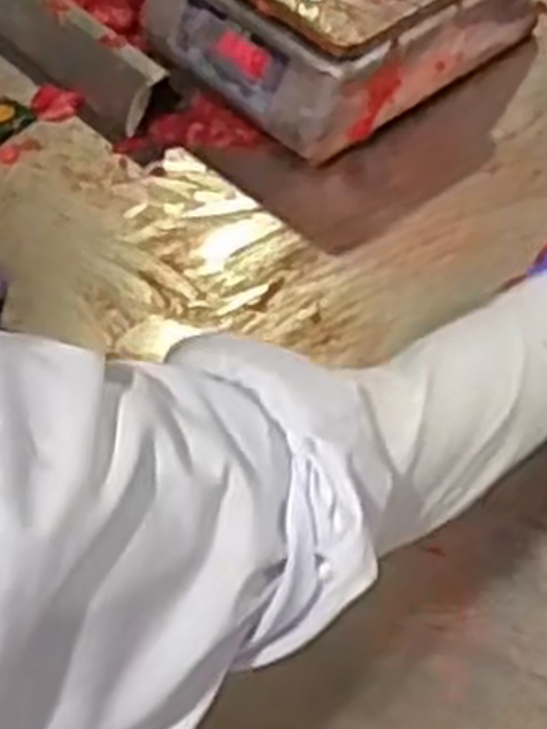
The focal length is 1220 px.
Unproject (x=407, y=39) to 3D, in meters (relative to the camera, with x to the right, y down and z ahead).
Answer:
(0.104, -0.254, 0.951)

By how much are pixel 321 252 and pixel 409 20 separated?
196 mm

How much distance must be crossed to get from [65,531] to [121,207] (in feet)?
2.00

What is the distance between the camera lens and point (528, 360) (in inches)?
22.68

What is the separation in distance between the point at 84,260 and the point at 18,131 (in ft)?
0.48

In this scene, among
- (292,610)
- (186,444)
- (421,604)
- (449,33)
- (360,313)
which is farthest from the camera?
(449,33)

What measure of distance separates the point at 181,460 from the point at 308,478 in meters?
0.07

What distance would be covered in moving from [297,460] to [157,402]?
6.5 cm

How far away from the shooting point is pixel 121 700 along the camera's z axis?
16.44 inches

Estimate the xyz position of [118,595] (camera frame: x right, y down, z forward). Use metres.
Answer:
(-0.050, 0.074, 0.393)

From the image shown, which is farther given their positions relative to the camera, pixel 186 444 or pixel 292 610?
pixel 292 610

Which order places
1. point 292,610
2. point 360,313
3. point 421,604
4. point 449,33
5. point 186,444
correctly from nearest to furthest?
point 186,444, point 292,610, point 421,604, point 360,313, point 449,33

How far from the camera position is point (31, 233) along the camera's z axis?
2.997ft

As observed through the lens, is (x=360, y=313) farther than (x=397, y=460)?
Yes

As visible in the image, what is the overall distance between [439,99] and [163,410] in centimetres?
69.4

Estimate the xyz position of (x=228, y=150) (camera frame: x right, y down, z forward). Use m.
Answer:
(-0.037, -0.173, 0.982)

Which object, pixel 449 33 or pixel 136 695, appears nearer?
pixel 136 695

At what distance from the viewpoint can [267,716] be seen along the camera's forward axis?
685 mm

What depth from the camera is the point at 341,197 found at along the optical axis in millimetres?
961

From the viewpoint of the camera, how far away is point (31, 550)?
13.60 inches

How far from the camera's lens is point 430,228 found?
0.94 metres

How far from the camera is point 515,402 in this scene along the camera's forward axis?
56.5 cm

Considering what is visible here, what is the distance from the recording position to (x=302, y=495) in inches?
18.01
